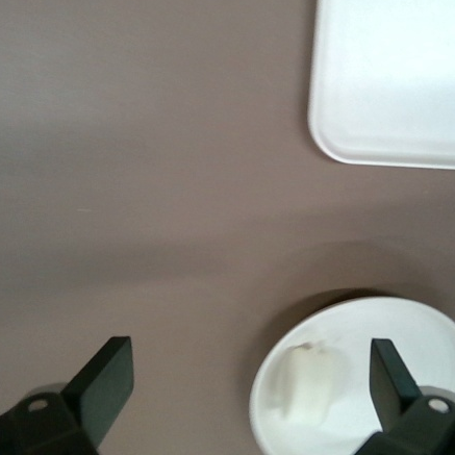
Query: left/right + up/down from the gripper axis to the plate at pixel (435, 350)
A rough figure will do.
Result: 6in right and 3in down
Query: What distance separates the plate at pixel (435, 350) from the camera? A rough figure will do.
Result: roughly 14in
